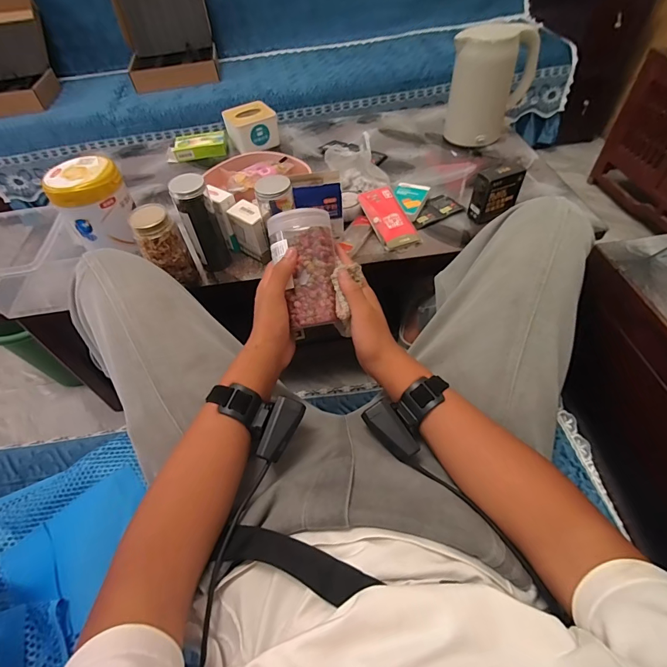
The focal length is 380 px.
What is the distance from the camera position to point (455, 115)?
1013 millimetres

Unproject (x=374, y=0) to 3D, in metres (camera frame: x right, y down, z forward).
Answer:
(0.175, -1.430, 1.640)

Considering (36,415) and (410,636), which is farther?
(36,415)

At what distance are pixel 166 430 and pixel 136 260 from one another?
10.68 inches

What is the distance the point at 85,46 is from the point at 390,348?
2.186m

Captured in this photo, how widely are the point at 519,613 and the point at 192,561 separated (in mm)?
273

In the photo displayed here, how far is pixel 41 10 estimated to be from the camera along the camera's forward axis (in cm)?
162.1

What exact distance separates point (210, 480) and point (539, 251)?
469 mm

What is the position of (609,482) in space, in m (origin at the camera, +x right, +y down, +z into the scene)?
(0.381, 0.206, 0.527)

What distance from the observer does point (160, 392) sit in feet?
1.464

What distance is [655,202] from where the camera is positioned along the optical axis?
1.422 meters

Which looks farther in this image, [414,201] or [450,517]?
[414,201]

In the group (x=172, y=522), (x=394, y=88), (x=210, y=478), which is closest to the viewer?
(x=172, y=522)

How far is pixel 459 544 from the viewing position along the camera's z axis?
350 millimetres

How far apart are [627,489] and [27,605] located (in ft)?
2.534

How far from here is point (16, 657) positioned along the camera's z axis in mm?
410

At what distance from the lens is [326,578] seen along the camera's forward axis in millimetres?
321

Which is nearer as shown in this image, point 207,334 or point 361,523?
point 361,523

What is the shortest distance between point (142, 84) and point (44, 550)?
5.746ft

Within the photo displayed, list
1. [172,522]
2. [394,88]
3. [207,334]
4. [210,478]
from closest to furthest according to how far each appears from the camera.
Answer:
[172,522] < [210,478] < [207,334] < [394,88]

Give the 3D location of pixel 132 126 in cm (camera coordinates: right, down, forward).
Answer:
(-81.8, -84.2, 155.3)

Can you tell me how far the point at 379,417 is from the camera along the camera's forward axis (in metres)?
0.436

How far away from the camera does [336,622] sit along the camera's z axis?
11.38 inches
